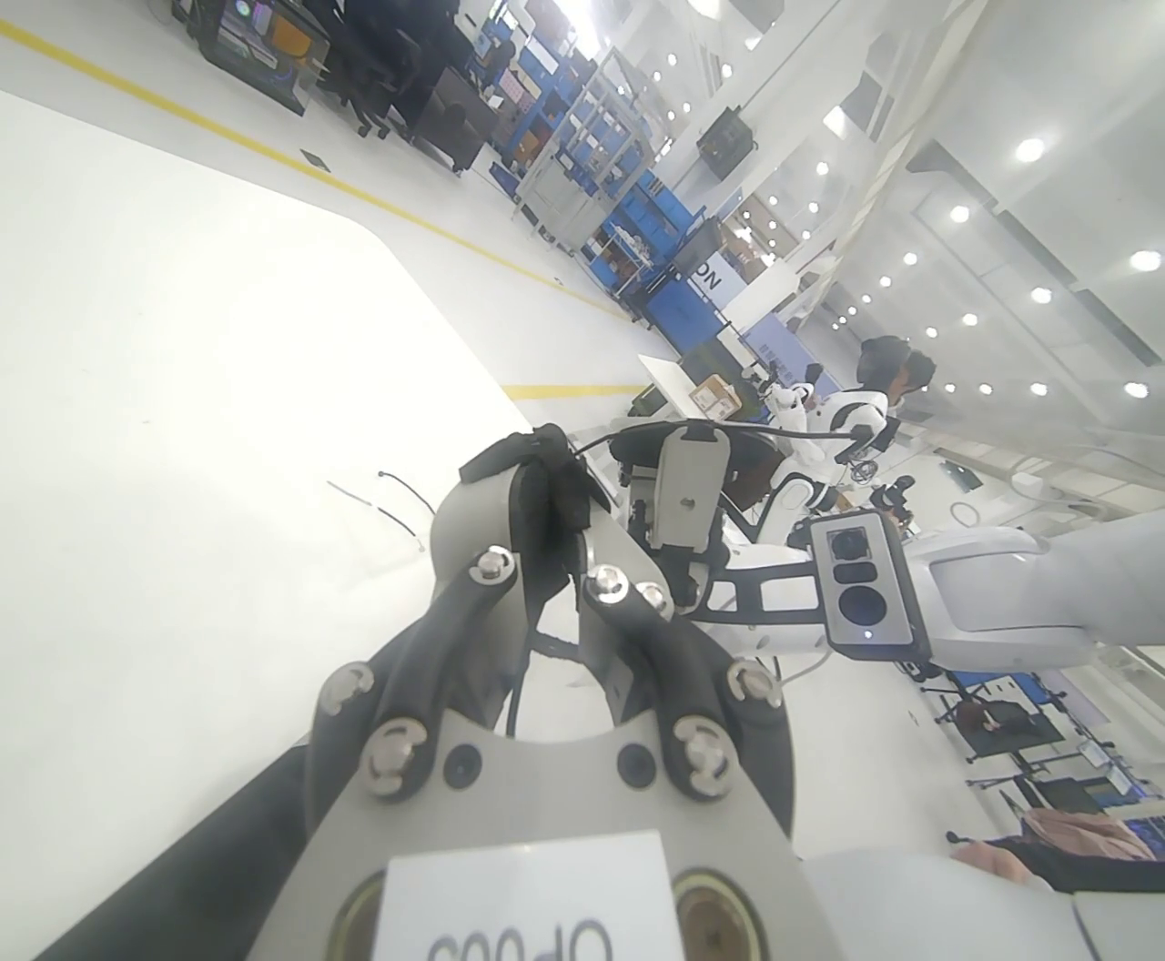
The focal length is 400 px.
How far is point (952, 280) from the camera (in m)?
5.261
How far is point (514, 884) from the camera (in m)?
0.049
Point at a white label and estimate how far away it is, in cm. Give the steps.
Position in the image: (521, 898)
Edge pixels: (379, 895), (672, 895)
Apparent size = 672 - 379 = 293 px
Actual size ≈ 3.5 cm
Depth = focal length × actual size / apparent size = 400 × 3.5 / 293 = 4.8 cm
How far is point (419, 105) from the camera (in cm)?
327.4
